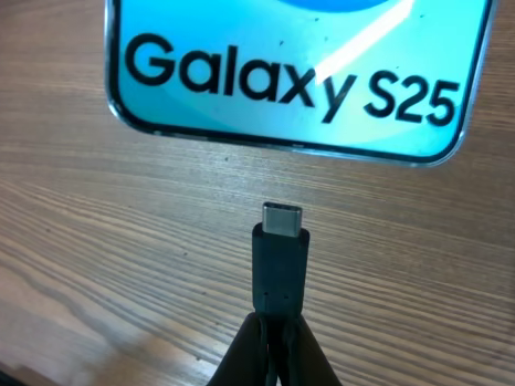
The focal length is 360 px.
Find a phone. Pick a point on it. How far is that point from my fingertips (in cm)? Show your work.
Where the fingertips would meet: at (275, 330), depth ≈ 9.5 cm
Phone: at (335, 77), depth ≈ 5.8 cm
Forward = object depth - fingertip depth = 5.8 - 9.5 = -3.7 cm
Right of the fingertips ≈ 1.0 cm
Down from the fingertips ≈ -5.4 cm
Straight-line distance = √(forward² + right² + down²) = √((-3.7)² + 1.0² + (-5.4)²) = 6.6 cm
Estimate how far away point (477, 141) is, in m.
0.268
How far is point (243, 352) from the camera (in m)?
0.070
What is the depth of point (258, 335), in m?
0.077
